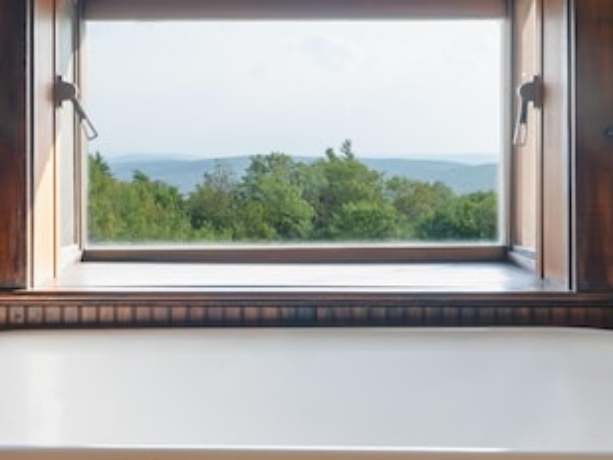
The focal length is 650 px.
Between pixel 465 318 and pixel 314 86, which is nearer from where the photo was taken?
pixel 465 318

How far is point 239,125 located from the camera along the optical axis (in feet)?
6.50

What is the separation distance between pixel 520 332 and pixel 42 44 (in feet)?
4.52

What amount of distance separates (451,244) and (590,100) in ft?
2.03

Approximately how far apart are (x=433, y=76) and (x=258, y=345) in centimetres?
100

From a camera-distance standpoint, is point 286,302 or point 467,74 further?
point 467,74

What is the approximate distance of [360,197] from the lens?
2.01 m

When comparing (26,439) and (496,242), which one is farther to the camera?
(496,242)

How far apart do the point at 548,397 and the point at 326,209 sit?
0.82m

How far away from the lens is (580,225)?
5.31ft

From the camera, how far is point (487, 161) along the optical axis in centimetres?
201

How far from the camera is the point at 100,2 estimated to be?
1941 millimetres

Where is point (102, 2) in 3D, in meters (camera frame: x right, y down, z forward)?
(-0.63, -0.70, 1.94)

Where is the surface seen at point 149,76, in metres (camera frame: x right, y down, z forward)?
(-0.48, -0.48, 1.97)

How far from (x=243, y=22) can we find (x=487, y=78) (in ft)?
2.53

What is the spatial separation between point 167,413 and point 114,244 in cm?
67

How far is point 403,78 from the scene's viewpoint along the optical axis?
6.46 ft

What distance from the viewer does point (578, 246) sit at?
1.62 metres

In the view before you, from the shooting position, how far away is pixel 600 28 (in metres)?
1.56

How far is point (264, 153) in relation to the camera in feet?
6.52

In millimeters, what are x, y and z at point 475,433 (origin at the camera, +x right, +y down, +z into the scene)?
(378, 449, 1525)
